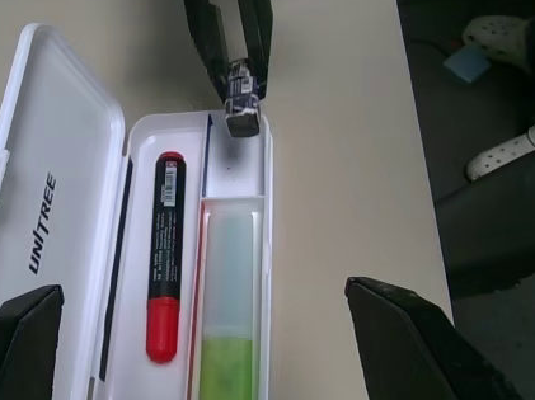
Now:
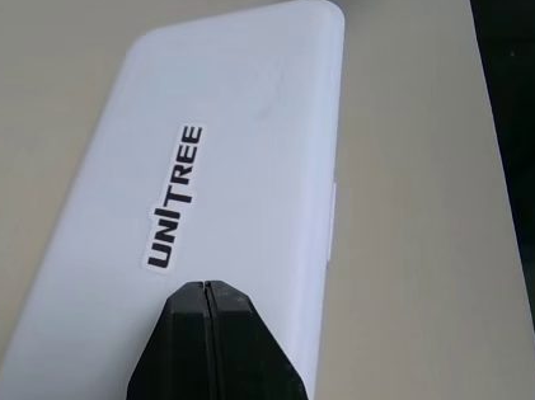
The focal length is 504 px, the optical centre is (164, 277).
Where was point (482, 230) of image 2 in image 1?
[394, 179]
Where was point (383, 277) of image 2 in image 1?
[318, 236]
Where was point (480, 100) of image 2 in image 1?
[394, 64]
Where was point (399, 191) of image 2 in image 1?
[328, 164]
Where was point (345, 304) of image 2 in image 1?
[291, 262]
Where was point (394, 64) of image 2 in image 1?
[320, 52]
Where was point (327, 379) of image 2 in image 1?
[282, 316]
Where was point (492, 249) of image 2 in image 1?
[402, 193]
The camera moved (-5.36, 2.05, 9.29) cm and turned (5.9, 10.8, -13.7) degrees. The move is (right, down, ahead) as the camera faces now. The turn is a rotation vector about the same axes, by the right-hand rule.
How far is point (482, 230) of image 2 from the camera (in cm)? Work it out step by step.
In image 1: (394, 179)
Lens distortion: small
Corrected for the turn = (394, 179) rotated by (-5.9, -10.8, 13.7) degrees = (295, 278)
Parallax in x = 295 − 482 = -187 px
Pixels from centre = 295 − 164 = 131 px
Depth = (focal length × move right − pixels from centre × move ahead) ÷ parallax = (504 × (-5.36) − 131 × 9.29) ÷ (-187) = (-2701.44 − 1216.99) ÷ (-187) = -3918.43 ÷ (-187) = 21.0 cm
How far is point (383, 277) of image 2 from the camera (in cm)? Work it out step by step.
In image 1: (318, 236)
Lens distortion: small
Corrected for the turn = (318, 236) rotated by (-5.9, -10.8, 13.7) degrees = (218, 313)
Parallax in x = 218 − 383 = -165 px
Pixels from centre = 218 − 164 = 54 px
Depth = (focal length × move right − pixels from centre × move ahead) ÷ parallax = (504 × (-5.36) − 54 × 9.29) ÷ (-165) = (-2701.44 − 501.66) ÷ (-165) = -3203.1 ÷ (-165) = 19.4 cm
